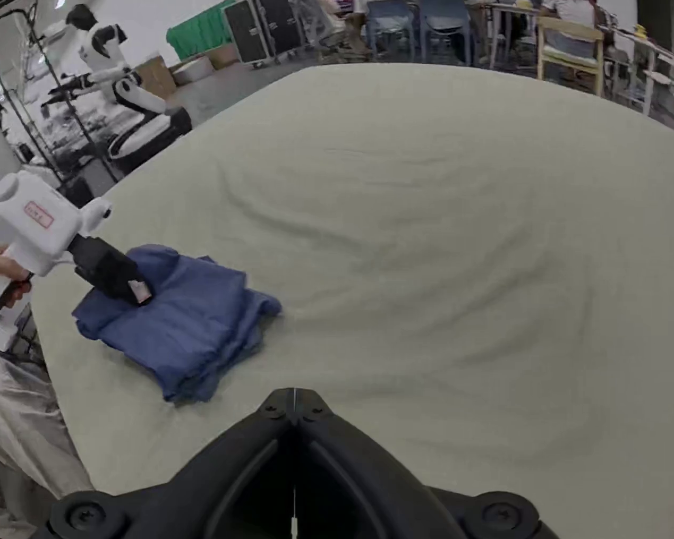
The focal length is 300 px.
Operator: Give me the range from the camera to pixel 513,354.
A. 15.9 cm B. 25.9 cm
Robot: B.
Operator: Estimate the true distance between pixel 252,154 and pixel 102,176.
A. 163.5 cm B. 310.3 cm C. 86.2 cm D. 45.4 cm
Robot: B.
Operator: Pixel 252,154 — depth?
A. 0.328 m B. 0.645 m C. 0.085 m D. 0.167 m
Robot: B.
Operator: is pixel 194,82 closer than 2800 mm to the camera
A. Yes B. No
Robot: B.
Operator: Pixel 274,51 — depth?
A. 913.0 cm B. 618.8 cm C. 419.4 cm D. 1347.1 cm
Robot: C.
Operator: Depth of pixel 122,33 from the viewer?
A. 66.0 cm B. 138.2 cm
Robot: B.
